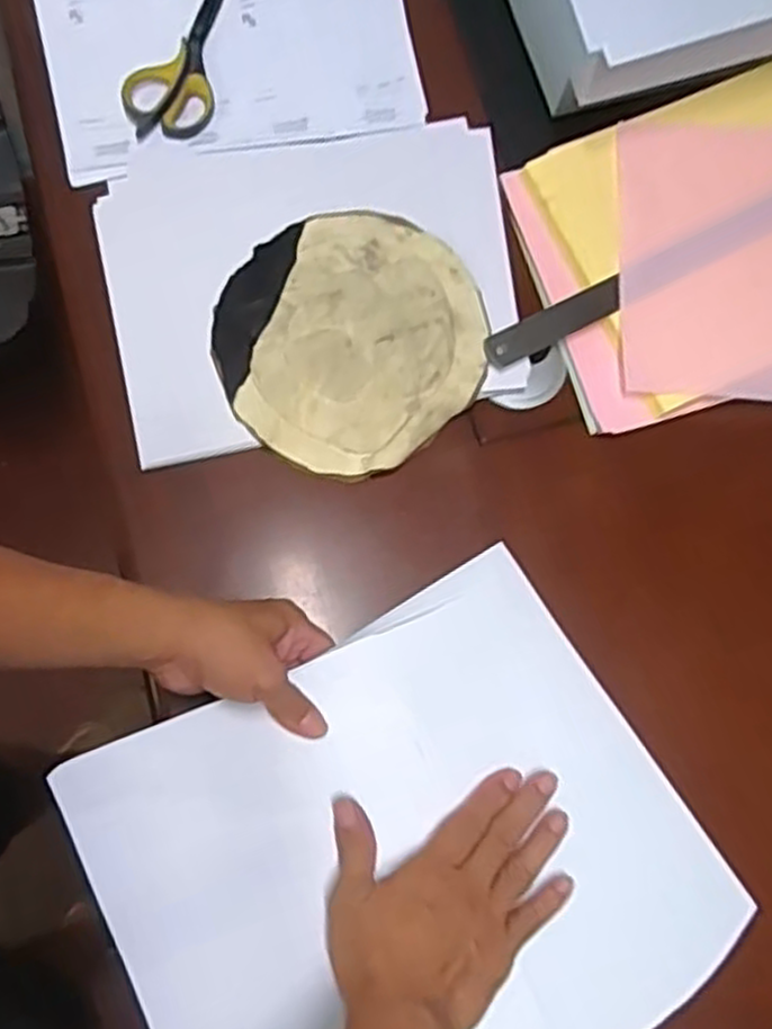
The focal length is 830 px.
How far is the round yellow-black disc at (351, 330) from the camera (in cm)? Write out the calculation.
Edge pixels: (210, 339), (488, 339)
Real span ≈ 19.8 cm
Span in the image = 488 - 210 = 278 px
Distance from the camera = focal length * real span / span in the image = 830 * 19.8 / 278 = 59.1 cm
